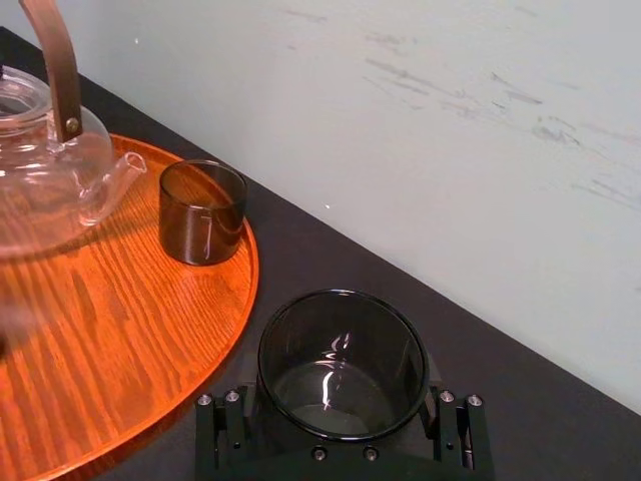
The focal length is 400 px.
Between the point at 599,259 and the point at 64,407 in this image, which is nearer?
the point at 64,407

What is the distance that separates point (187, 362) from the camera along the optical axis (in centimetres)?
25.2

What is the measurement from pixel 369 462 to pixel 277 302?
0.206 metres

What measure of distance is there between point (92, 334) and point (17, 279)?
0.230ft

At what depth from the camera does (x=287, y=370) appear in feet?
0.609

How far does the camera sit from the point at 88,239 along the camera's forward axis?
306mm

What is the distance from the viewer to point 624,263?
0.295 meters

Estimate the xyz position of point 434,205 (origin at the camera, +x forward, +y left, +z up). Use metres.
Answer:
(0.356, -0.100, 0.037)

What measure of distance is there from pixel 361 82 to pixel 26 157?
25.5 centimetres

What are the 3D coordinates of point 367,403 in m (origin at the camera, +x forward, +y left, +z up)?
(0.185, -0.021, -0.074)

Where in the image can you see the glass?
[341,351]

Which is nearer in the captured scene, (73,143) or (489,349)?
(73,143)

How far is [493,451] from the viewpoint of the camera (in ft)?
0.876

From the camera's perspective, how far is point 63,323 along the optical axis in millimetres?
249

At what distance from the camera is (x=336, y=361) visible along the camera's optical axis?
194 mm

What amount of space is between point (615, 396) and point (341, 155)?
1.071 ft

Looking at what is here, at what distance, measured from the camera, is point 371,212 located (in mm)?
394

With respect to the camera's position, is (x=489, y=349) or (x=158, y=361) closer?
(x=158, y=361)
